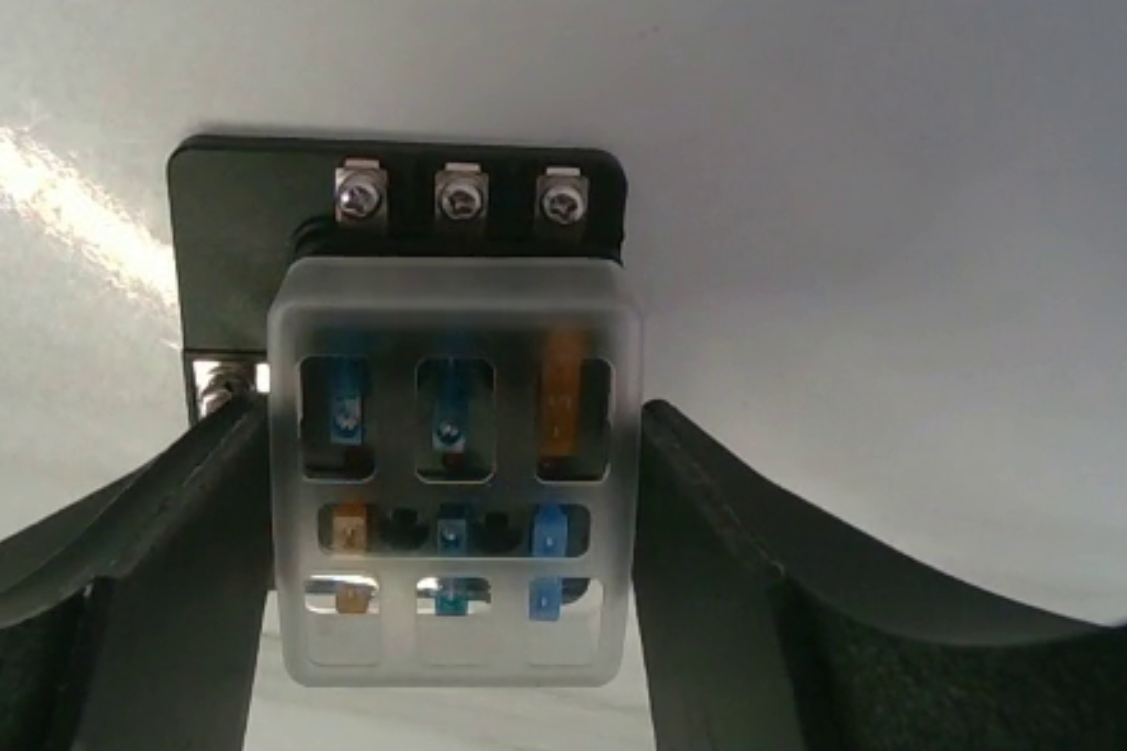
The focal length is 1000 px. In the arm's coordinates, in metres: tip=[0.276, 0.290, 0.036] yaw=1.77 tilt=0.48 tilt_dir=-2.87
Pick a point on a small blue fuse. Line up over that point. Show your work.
Small blue fuse: pixel (548, 520)
Going straight down, the gripper lands at: (434, 418)
Offset right in the picture ≈ 0.017 m
Offset up in the picture ≈ -0.007 m
Picture right, in the arm's axes = (cos(yaw), sin(yaw)) = (cos(1.77), sin(1.77)) = (-0.198, 0.980)
Picture up, in the arm's axes = (-sin(yaw), cos(yaw)) = (-0.980, -0.198)
Move = offset right * picture right + offset up * picture up = 0.017 * (-0.198, 0.980) + (-0.007) * (-0.980, -0.198) = (0.003, 0.018) m
New position = tip + move = (0.276, 0.290) + (0.003, 0.018) = (0.279, 0.308) m
Distance to move = sqrt(0.003^2 + 0.018^2) = 0.018 m
Lined up already (within 0.02 m)? 0.018 < 0.02, so yes
